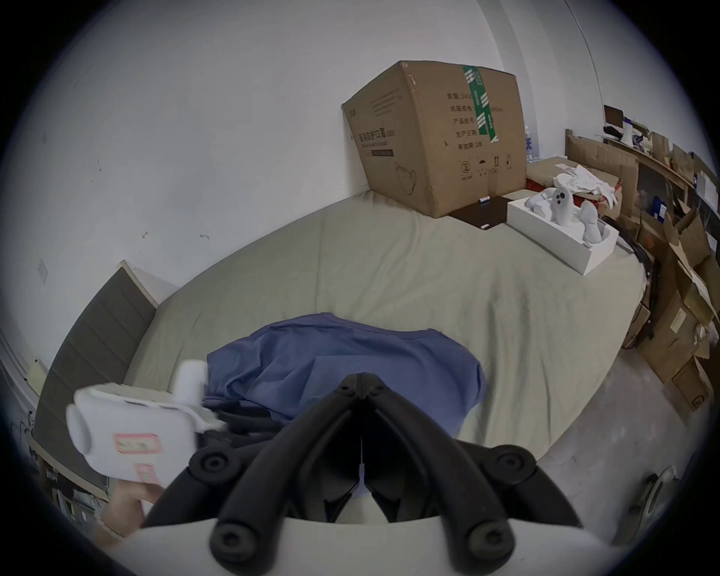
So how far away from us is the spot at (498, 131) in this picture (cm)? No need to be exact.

50 centimetres

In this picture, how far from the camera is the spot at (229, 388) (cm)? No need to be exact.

32 centimetres

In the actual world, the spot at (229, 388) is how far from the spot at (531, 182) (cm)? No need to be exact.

121 centimetres

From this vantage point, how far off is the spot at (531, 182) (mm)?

639 millimetres

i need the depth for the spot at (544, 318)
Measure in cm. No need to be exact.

27 centimetres

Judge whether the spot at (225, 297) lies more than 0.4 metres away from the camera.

yes

